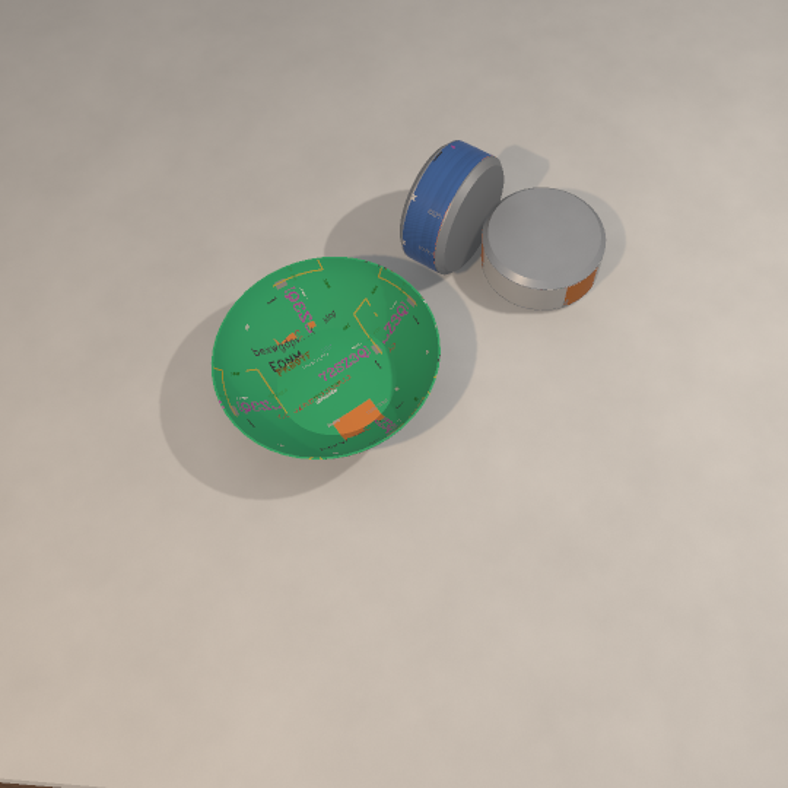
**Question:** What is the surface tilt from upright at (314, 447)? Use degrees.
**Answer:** 39

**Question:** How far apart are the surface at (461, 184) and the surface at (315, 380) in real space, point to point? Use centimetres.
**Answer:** 15.9

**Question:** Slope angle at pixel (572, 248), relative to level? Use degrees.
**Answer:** 0

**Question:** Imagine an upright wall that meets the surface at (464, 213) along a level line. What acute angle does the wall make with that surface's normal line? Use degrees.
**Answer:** 89

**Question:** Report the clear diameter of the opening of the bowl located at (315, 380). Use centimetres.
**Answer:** 13.8

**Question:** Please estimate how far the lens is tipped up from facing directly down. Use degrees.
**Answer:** 25

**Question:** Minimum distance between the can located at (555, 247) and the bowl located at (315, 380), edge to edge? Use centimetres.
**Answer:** 5.7

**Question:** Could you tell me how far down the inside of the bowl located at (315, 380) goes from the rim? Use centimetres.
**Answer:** 4.0

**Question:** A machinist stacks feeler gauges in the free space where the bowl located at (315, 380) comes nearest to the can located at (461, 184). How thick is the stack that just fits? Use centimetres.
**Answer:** 2.0

